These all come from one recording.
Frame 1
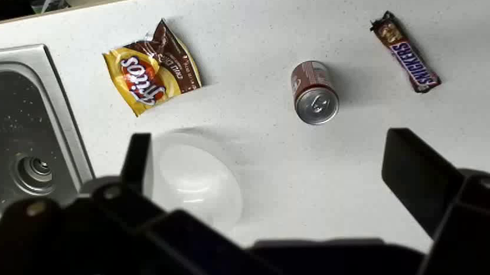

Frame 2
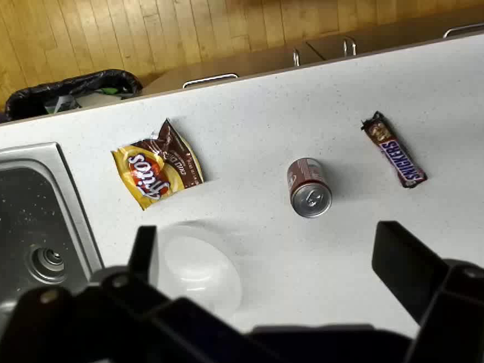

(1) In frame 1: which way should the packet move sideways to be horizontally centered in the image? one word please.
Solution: right
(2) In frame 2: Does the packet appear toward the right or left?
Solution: left
